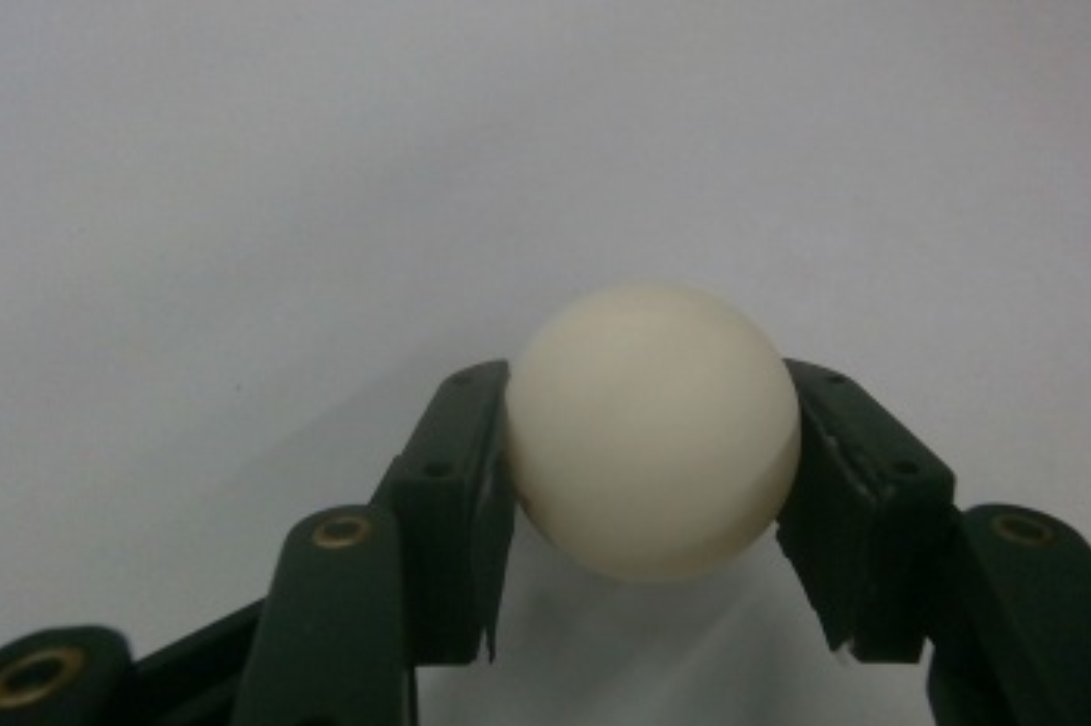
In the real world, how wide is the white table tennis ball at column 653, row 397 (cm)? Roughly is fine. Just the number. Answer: 3
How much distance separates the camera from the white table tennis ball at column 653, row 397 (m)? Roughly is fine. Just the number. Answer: 0.07
